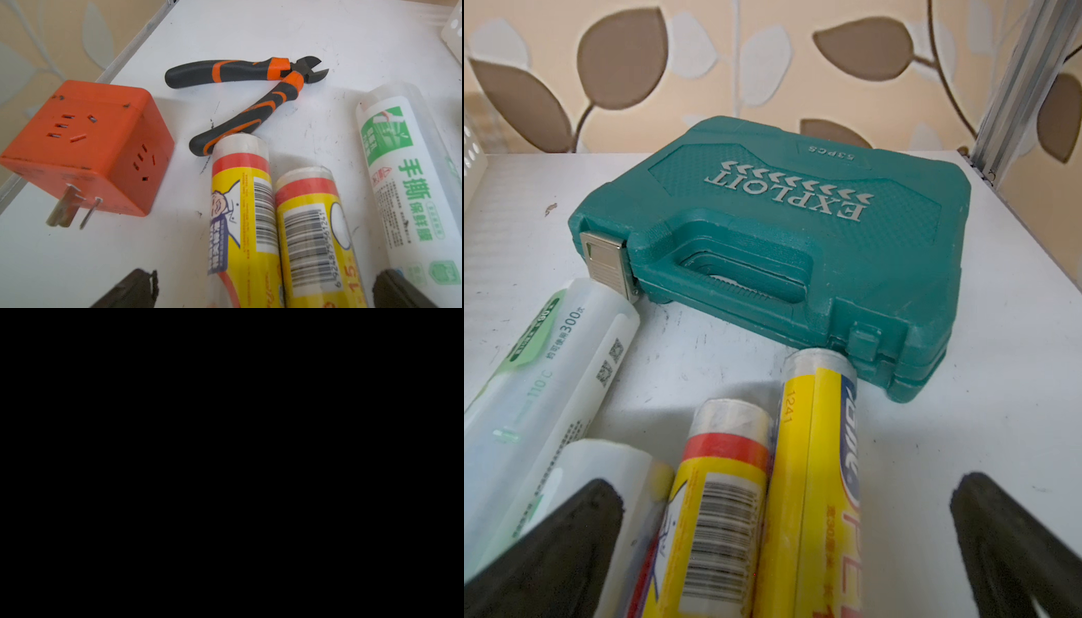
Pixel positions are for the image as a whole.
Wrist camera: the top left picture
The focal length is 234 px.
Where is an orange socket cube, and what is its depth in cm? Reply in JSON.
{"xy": [86, 150], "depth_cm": 12.2}
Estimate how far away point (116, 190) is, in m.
0.129
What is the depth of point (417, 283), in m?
0.110
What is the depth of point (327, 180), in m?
0.139
